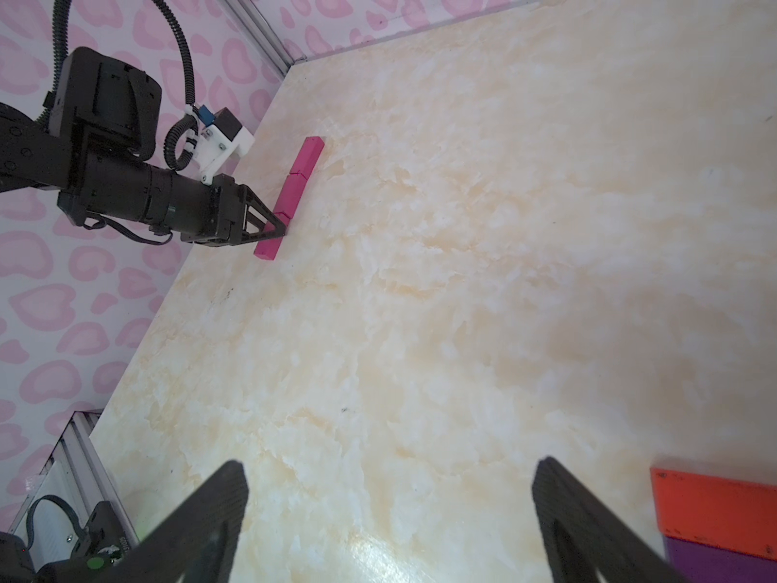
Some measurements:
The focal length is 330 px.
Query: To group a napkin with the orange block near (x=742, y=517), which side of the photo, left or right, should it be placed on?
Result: right
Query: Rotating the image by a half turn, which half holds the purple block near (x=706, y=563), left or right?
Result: left
